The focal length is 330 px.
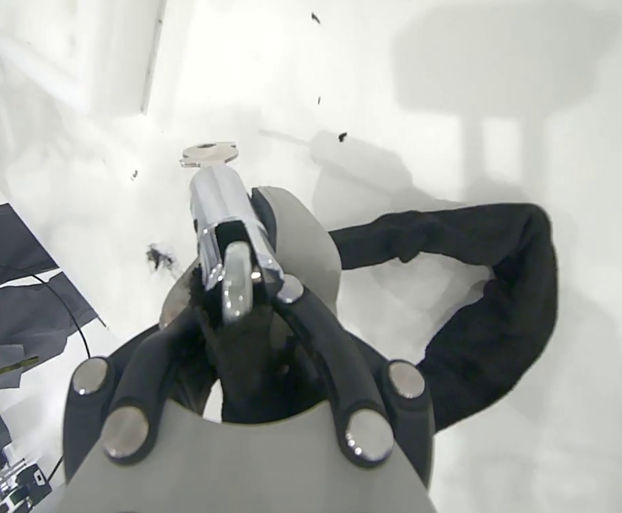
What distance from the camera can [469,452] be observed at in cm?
19.6

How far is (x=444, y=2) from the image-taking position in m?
0.120

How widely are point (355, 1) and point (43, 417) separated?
13.455ft

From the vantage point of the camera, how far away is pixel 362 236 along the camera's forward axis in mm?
155

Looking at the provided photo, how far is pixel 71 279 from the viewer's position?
0.366 metres

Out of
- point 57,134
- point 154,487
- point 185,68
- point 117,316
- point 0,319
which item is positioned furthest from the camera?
point 0,319

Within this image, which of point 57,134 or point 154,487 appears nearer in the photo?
point 154,487

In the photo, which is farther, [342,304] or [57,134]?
[57,134]

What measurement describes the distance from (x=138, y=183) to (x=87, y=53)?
0.103 m

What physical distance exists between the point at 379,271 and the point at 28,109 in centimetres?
38.6

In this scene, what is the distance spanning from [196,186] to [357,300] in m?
0.123

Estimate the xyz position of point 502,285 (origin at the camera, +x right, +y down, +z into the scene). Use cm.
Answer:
(8.0, 1.2, 14.9)

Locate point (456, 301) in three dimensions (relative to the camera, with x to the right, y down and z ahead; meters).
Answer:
(0.068, 0.021, 0.167)

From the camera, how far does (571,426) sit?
6.51 inches

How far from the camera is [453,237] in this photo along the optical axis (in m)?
0.141

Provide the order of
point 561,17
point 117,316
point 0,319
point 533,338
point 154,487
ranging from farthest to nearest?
point 0,319 > point 117,316 > point 533,338 > point 561,17 > point 154,487

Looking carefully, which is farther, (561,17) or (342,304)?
(342,304)

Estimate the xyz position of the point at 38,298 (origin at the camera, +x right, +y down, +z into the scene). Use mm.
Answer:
(-582, 97, 622)

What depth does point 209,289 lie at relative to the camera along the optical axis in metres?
0.081

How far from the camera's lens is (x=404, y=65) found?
0.441 feet

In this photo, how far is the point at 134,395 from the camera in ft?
0.203

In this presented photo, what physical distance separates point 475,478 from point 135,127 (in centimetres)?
31.4

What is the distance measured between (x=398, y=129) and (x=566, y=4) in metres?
0.071
